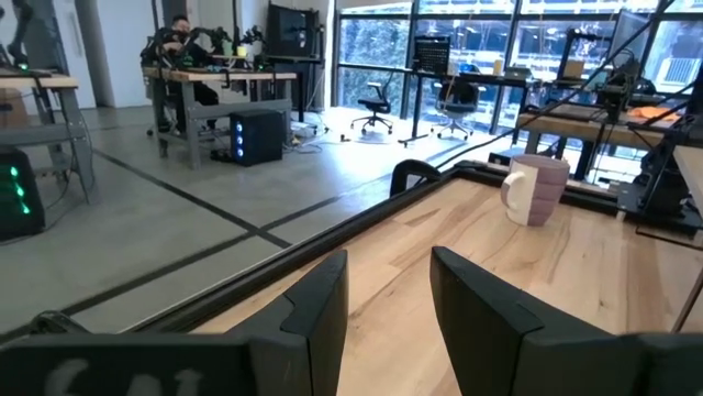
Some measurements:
(1) Point 486,103 is how far from the camera?
A) 10.98 m
B) 6.89 m
C) 4.32 m
Solution: C) 4.32 m
(2) Can you tell how far point 176,41 is from the camera?
A) 2.84 m
B) 1.01 m
C) 1.69 m
D) 4.76 m
Solution: A) 2.84 m
(3) Estimate how far from the lens point 112,151 is.
A) 23.51 m
B) 12.39 m
C) 3.44 m
D) 6.53 m
Solution: C) 3.44 m
(4) How far apart are point 611,95 and point 423,294 in real space, point to point?
A) 1.88 m
B) 3.92 m
Solution: A) 1.88 m
(5) What's the camera depth reading for point 423,294?
A) 0.40 m
B) 0.11 m
C) 0.21 m
Solution: A) 0.40 m
(6) What distance is point 611,95 from the camera at?
A) 0.19 m
B) 1.73 m
C) 0.39 m
D) 0.82 m
Solution: B) 1.73 m
(7) I'd like to know the distance between point 112,151 and point 468,246.
A) 2.33 m
B) 3.92 m
C) 6.57 m
D) 1.39 m
Solution: B) 3.92 m
